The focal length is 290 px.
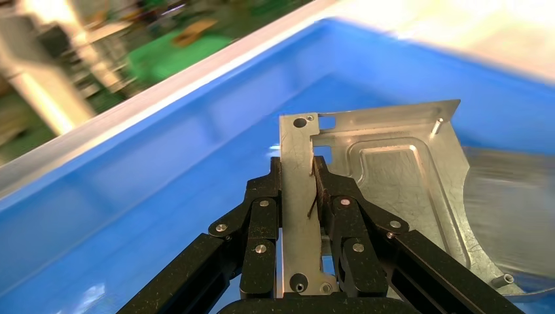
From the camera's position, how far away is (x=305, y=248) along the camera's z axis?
13.6 cm
